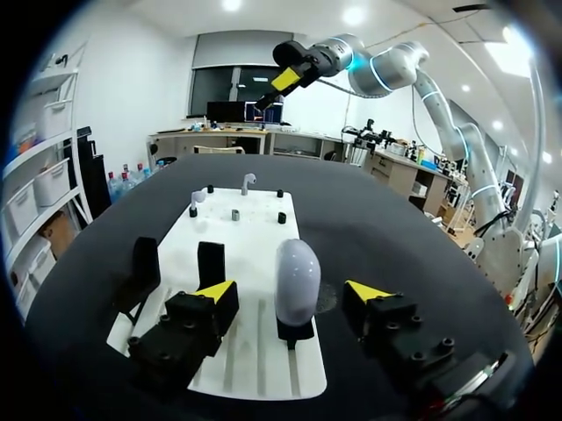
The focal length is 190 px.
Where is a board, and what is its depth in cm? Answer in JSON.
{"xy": [241, 230], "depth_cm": 21.5}
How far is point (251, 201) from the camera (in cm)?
28.5
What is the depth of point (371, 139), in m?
1.79
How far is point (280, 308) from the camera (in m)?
0.09
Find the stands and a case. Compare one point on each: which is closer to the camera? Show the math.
Stands: at (212, 264), depth ≈ 12.4 cm
Case: at (296, 279), depth ≈ 8.9 cm
Comparison: 8.9 < 12.4
Closer: case
